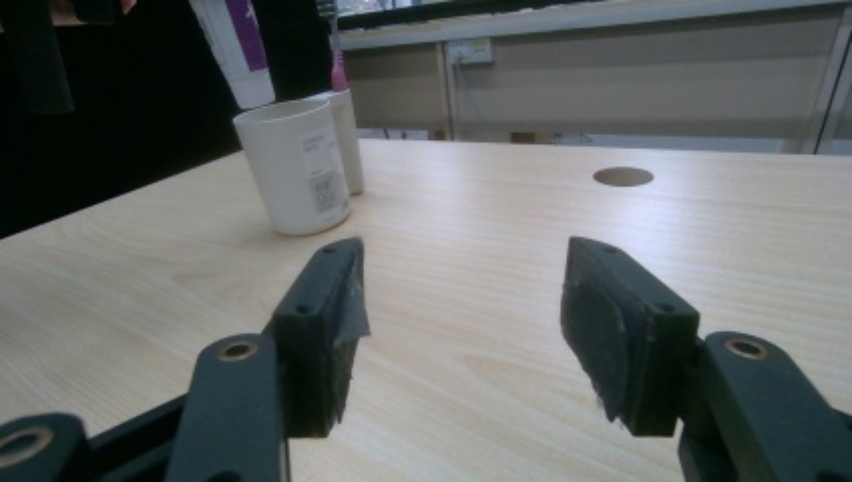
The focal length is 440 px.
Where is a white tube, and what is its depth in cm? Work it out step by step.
Pixel: (240, 61)
Endpoints: (217, 57), (259, 39)
Span in pixels = sqrt((259 - 217)**2 + (57 - 39)**2) = 46 px
True span ~ 3.2 cm
Distance = focal length * true span / span in pixels = 440 * 3.2 / 46 = 30.6 cm
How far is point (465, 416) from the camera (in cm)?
18.4
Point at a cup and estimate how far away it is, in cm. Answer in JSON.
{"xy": [286, 131], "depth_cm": 31.7}
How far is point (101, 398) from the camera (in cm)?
22.1
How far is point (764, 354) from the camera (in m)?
0.07
